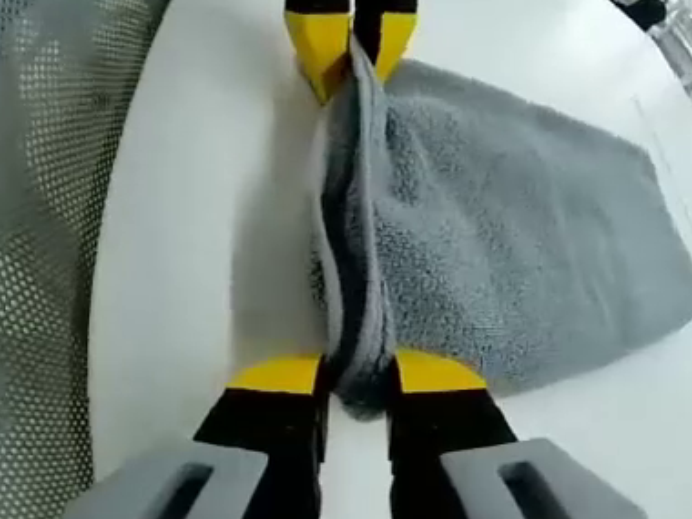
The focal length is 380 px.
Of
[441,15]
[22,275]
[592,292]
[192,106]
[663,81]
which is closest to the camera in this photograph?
[22,275]

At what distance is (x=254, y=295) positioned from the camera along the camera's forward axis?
0.469 feet

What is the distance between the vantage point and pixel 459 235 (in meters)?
0.166

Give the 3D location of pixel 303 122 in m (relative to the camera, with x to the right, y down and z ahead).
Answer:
(-0.021, -0.064, 0.175)

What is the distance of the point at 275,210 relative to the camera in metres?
0.156

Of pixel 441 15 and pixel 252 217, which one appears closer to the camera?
pixel 252 217

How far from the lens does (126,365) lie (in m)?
0.117

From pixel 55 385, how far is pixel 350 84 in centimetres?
17.3

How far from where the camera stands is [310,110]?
0.179 m

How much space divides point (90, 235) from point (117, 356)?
4.9cm

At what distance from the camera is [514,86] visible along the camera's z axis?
258 millimetres

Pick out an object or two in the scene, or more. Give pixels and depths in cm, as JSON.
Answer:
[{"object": "towel", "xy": [507, 239], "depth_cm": 17.7}]

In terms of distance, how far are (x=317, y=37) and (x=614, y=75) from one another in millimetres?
483

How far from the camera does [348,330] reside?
12.0 cm

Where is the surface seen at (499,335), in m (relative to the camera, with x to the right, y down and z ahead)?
(0.065, 0.035, 0.156)

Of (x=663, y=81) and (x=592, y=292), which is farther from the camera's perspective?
(x=663, y=81)

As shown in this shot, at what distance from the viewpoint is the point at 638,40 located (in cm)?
61.8

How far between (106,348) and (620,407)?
10.93 inches
